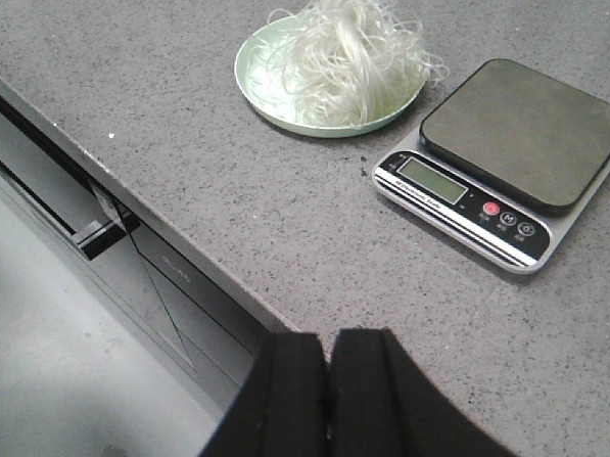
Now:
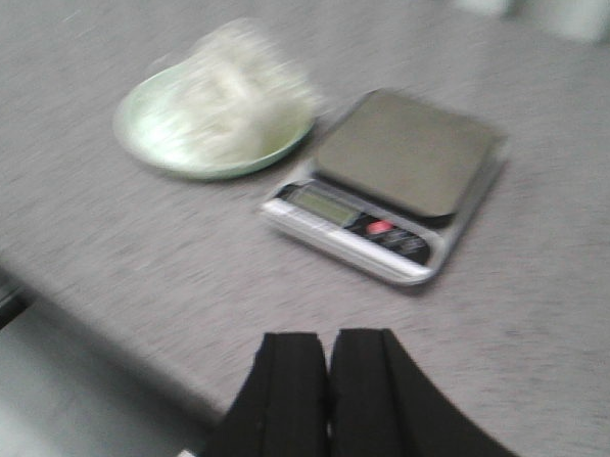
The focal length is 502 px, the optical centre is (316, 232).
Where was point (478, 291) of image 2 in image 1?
[588, 287]
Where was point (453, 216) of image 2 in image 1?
[569, 207]
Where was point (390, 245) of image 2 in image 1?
[499, 230]
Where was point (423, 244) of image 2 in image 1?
[534, 233]
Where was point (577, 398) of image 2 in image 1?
out of view
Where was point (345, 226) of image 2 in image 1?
[453, 204]
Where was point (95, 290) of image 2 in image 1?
[211, 235]
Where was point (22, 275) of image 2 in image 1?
[146, 211]
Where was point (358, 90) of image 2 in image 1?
[475, 56]
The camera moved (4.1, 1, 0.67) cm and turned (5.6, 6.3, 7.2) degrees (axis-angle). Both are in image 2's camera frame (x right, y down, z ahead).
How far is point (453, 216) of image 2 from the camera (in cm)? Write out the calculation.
Match in image 1: (569, 207)
Lens distortion: small
Corrected for the turn = (569, 207) rotated by (-5.6, -6.3, -7.2) degrees = (501, 229)
Disparity in x = 501 - 453 = 48 px
Pixels from centre = 501 - 316 = 185 px
Depth = (focal length × move right - pixels from centre × move ahead) / disparity = (502 × 4.1 - 185 × 0.67) / 48 = (2058.2 - 123.95) / 48 = 1934.25 / 48 = 40.3 cm
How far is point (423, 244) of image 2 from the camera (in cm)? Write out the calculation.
Match in image 1: (534, 233)
Lens distortion: small
Corrected for the turn = (534, 233) rotated by (-5.6, -6.3, -7.2) degrees = (473, 258)
Disparity in x = 473 - 423 = 50 px
Pixels from centre = 473 - 316 = 157 px
Depth = (focal length × move right - pixels from centre × move ahead) / disparity = (502 × 4.1 - 157 × 0.67) / 50 = (2058.2 - 105.19) / 50 = 1953.01 / 50 = 39.1 cm
